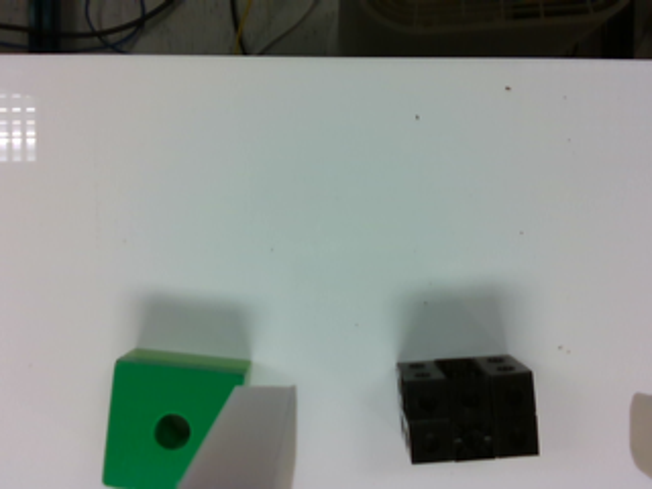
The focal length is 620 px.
[request] distance from camera to the surface at (x=115, y=408) (millimeters)? Number only.
[reply] 289
[request] So how far away from us is the surface at (x=371, y=239) in this picture (millimeters)? Number only.
[reply] 314
[request] Could you estimate how far the surface at (x=184, y=219) is from the camera (millimeters)? Number only.
[reply] 316
[request] Say the depth of the surface at (x=166, y=375). Report lengths in millimeters. Number only.
[reply] 288
